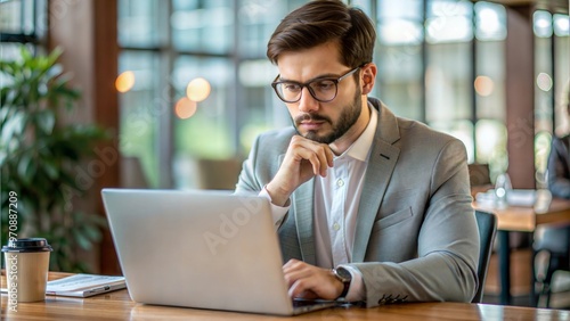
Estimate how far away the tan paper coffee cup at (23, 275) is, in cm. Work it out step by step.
Edges: (26, 238), (26, 302)
True size ≈ 15.1 cm
Apparent size = 302 - 238 = 64 px
Focal length ≈ 910 px
Distance from the camera = focal length * true size / apparent size = 910 * 15.1 / 64 = 214.7 cm
